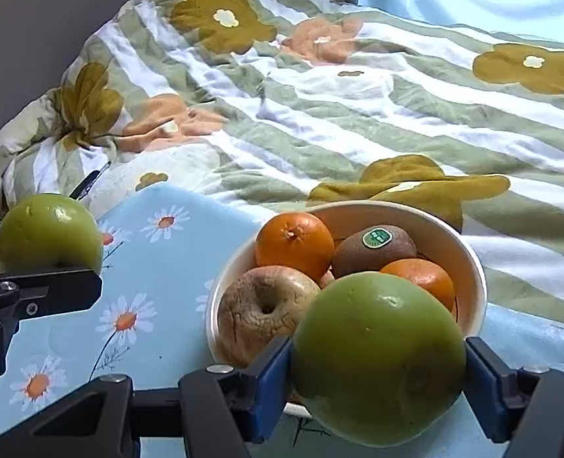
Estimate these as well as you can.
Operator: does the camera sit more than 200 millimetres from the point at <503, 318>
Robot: yep
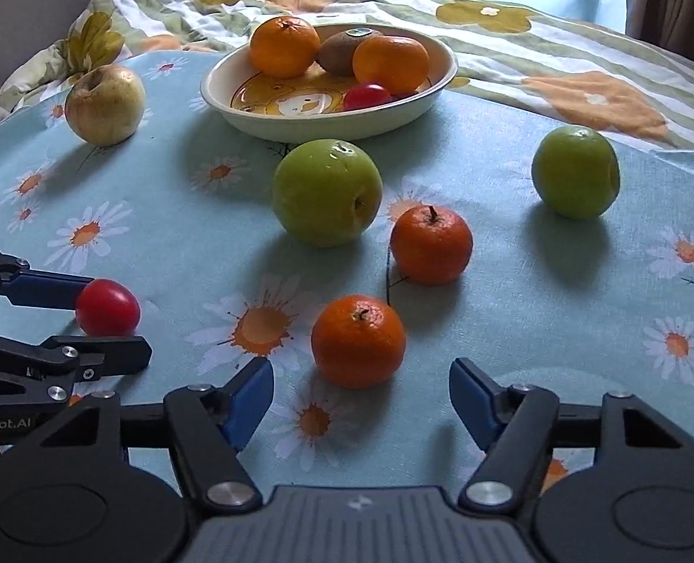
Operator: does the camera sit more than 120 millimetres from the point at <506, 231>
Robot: yep
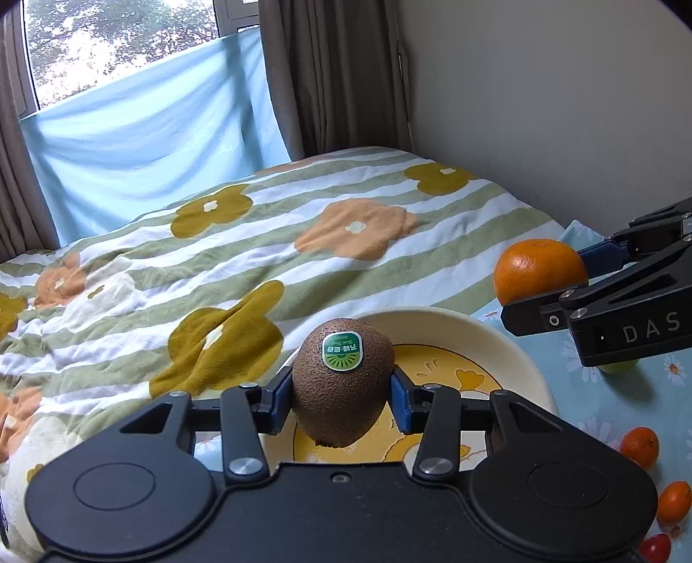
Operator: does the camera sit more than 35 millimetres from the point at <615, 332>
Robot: yep
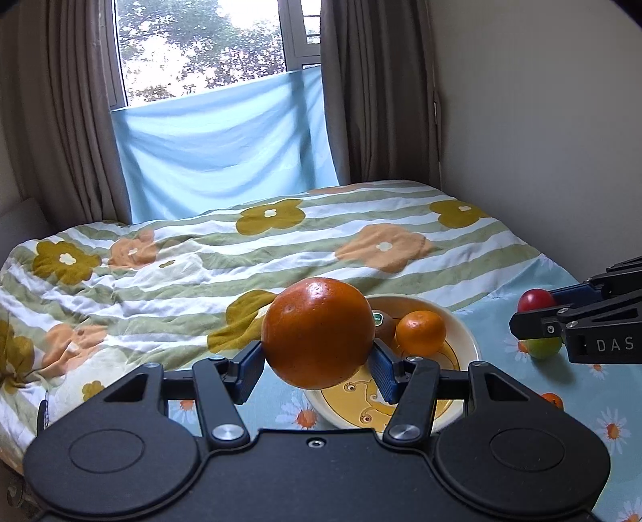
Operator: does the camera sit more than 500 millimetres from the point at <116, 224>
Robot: yep
